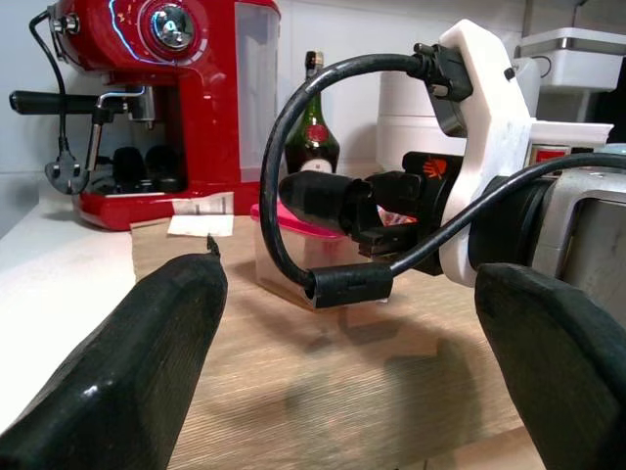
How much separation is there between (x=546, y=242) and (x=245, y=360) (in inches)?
6.41

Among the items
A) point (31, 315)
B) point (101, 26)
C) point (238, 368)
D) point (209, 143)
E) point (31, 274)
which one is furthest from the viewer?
point (209, 143)

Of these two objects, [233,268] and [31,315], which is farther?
[233,268]

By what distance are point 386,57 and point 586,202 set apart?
0.088 m

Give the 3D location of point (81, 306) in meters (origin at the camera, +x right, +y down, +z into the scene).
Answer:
(-0.171, 0.052, 0.286)

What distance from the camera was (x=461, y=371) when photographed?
242 millimetres

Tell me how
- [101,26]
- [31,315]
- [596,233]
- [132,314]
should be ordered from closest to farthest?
[132,314], [596,233], [31,315], [101,26]

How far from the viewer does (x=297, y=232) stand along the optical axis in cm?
27.4

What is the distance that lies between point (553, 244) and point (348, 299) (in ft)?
0.259

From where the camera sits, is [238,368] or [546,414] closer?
[546,414]

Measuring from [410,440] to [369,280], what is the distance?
5.72 inches

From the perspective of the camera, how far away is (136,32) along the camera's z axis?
1.377ft

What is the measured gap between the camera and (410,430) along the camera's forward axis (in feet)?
0.765

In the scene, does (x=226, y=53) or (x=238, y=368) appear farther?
(x=226, y=53)

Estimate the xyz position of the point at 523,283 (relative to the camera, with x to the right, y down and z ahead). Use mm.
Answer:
(43, 10, 82)

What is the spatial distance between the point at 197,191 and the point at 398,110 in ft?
1.111

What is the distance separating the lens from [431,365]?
0.236 meters

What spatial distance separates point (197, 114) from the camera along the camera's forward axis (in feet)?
1.550

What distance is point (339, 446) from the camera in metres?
0.216

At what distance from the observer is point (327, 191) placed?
0.200 m

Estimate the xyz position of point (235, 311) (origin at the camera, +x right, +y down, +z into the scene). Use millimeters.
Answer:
(-58, 54, 278)

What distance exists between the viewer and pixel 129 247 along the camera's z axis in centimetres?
41.3

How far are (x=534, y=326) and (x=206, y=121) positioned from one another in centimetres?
46.6
